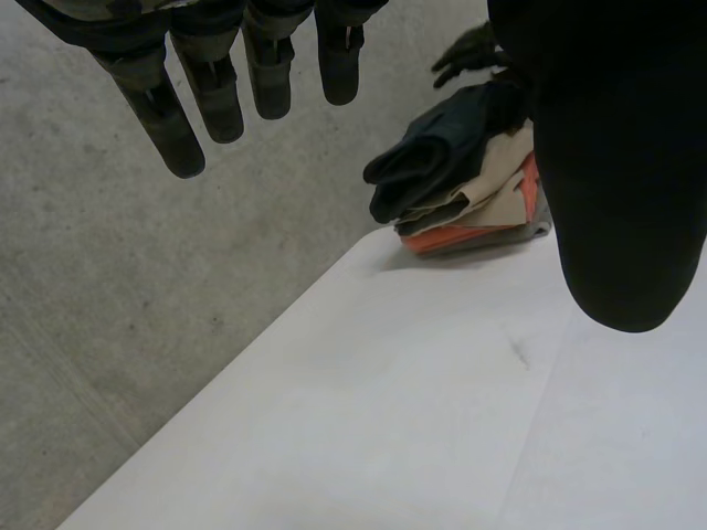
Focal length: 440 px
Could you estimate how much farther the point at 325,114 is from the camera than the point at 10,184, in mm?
About 422 millimetres further away.
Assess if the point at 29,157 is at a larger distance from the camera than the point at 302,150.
No
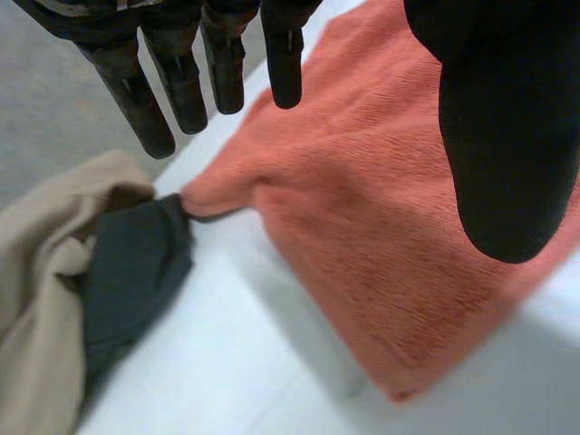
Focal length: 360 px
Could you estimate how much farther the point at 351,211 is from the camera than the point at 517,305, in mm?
About 80 millimetres further away.
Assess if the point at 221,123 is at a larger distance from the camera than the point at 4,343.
Yes
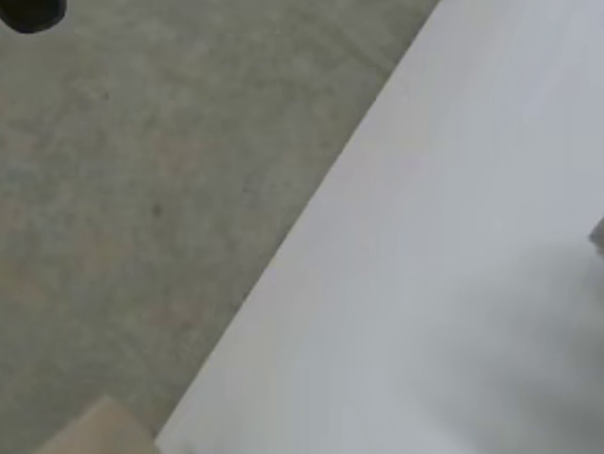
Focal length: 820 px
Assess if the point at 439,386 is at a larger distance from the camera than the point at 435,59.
No
